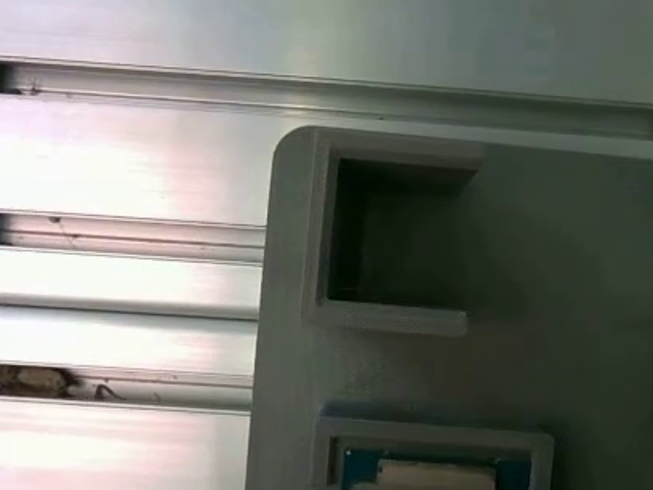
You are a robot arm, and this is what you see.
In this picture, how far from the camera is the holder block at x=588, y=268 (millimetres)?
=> Measured from the camera, the holder block at x=588, y=268 is 157 millimetres away.
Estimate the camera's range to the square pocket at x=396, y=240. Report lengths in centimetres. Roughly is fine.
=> The depth of the square pocket at x=396, y=240 is 16 centimetres.
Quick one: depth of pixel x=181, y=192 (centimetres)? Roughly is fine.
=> The depth of pixel x=181, y=192 is 17 centimetres.
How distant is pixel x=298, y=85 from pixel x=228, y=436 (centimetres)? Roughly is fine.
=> Taking depth into account, pixel x=228, y=436 and pixel x=298, y=85 are 9 centimetres apart.
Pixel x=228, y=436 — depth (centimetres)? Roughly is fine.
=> The camera is separated from pixel x=228, y=436 by 17 centimetres.
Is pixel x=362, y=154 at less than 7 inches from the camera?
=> yes
